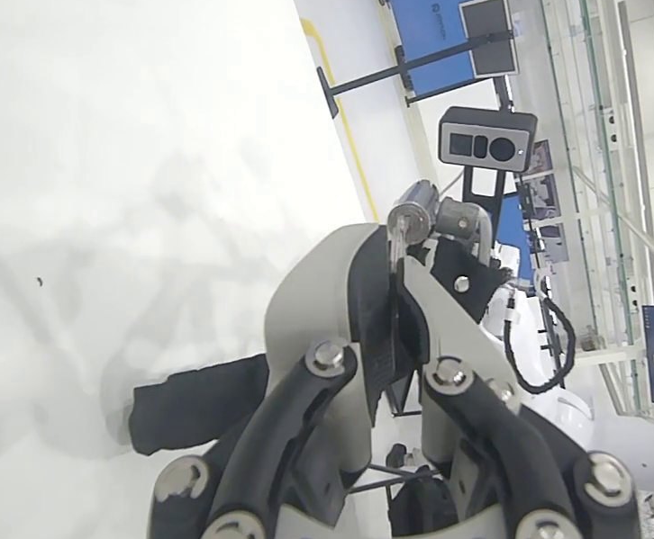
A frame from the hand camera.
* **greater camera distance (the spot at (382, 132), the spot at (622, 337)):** the spot at (622, 337)
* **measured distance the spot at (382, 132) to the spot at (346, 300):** 3.92 meters
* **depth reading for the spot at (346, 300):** 0.11 meters
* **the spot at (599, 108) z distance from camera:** 4.79 meters
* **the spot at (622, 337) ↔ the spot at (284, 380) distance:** 6.50 meters
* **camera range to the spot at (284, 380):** 0.09 meters
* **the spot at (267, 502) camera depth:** 0.07 meters
